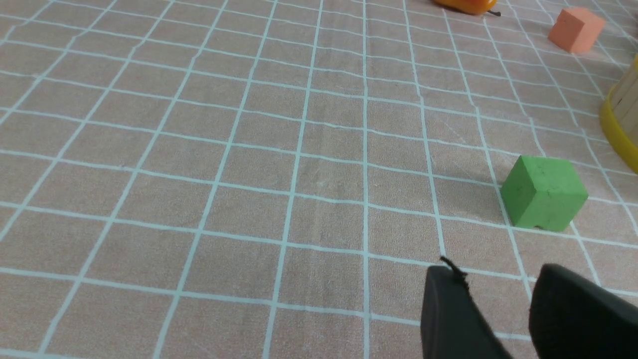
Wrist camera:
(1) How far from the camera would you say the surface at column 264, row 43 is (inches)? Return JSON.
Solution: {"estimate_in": 19}
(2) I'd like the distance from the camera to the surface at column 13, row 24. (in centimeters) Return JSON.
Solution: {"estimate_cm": 42}
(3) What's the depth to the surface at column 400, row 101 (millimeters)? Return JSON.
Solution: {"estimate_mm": 440}
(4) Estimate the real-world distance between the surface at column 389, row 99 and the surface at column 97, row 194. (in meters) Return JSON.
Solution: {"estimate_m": 0.27}
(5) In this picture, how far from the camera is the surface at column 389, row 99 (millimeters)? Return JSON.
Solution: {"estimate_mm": 438}
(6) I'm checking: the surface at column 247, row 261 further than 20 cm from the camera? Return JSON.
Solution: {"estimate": true}
